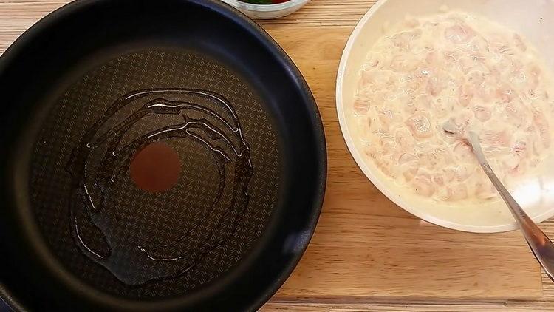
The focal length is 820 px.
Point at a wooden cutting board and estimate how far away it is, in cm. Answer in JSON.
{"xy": [382, 226], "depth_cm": 72.9}
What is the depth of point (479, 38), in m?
0.733
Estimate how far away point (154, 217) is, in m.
0.742
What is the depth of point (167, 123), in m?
0.754
